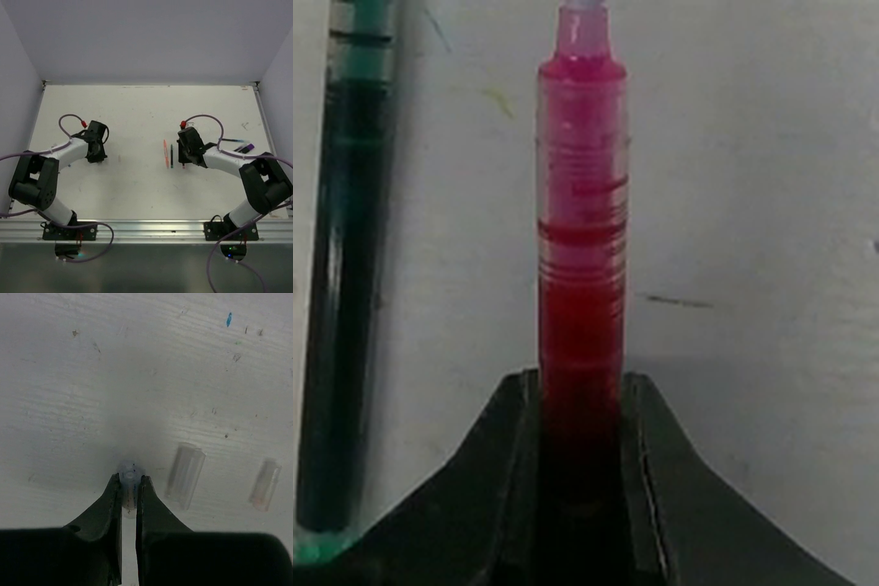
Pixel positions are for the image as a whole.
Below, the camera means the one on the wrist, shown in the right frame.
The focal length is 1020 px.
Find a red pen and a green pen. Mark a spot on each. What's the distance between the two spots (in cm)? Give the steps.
Red pen: at (581, 171), depth ≈ 10.5 cm
Green pen: at (356, 249), depth ≈ 15.3 cm
Gap across the image ≈ 3.6 cm
Depth gap = 15.3 - 10.5 = 4.8 cm
Straight-line distance = √(gap across the image² + depth gap²) = √(3.6² + 4.8²) = 6.0 cm
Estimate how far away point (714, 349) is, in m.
0.157
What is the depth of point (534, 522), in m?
0.101
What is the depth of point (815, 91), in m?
0.148
